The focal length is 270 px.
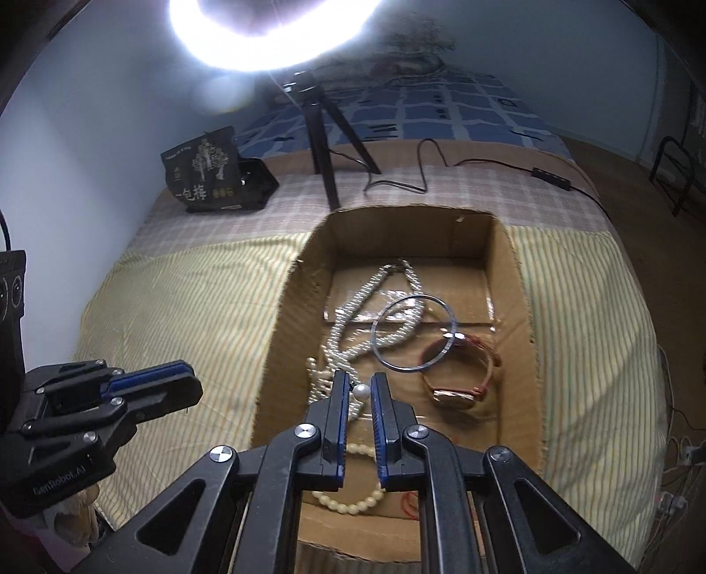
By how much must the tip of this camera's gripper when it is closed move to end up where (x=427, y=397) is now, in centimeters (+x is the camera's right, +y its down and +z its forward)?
(5.6, 3.5, 7.2)

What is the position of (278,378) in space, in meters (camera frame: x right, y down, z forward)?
(-0.055, 0.052, 0.187)

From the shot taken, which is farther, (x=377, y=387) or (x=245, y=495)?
(x=377, y=387)

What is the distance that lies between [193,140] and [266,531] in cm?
50.4

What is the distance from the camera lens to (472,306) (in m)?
0.231

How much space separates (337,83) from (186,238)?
0.865 metres

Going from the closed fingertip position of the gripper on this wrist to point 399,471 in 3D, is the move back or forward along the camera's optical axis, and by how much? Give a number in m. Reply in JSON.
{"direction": "back", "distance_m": 0.061}

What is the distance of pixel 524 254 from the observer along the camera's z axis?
25.2cm

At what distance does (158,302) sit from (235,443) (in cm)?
26.9

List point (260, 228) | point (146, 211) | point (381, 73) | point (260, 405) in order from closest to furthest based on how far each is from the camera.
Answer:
point (260, 405) < point (260, 228) < point (146, 211) < point (381, 73)

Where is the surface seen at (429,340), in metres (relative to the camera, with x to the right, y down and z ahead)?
(0.063, 0.029, 0.226)

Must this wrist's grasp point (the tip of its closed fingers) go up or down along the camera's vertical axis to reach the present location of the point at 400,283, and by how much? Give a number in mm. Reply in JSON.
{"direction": "up", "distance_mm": 59}

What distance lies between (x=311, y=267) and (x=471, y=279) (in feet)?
0.498

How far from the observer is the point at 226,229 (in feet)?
1.292

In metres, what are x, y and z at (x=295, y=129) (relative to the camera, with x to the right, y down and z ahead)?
(-0.165, -0.490, 0.620)

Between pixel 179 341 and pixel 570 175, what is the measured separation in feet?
2.175

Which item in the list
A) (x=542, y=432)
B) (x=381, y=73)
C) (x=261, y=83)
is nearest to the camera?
(x=542, y=432)

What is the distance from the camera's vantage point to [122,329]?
1.087 ft

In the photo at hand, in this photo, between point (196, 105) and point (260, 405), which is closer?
point (260, 405)

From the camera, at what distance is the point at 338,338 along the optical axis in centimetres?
23.4

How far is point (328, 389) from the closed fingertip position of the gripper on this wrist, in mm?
93

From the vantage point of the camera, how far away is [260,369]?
247 mm

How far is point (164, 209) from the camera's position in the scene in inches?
20.67

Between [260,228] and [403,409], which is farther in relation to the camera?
[260,228]

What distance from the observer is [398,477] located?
0.218 ft

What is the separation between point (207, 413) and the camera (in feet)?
0.766

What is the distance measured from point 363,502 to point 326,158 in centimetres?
37.9
